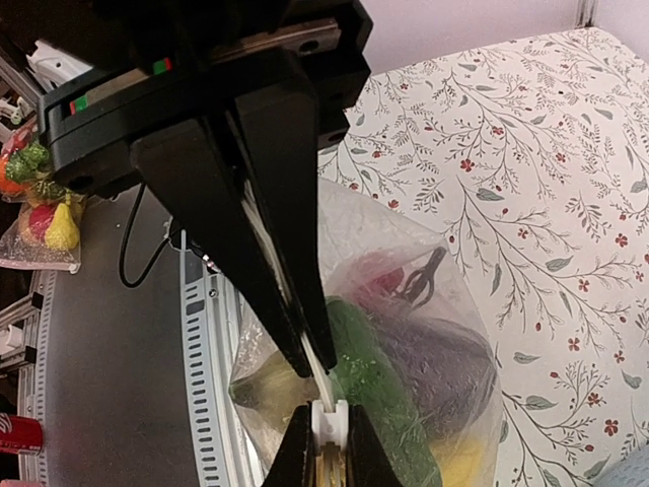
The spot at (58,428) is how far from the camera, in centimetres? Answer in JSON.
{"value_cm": 37.5}
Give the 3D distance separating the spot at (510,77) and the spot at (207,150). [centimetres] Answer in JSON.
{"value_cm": 52.8}
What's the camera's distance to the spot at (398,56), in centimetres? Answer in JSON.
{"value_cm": 53.4}
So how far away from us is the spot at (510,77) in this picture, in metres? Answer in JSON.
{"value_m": 0.436}
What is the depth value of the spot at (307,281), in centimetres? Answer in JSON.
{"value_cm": 9.0}
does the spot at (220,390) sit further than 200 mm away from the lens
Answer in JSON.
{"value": true}
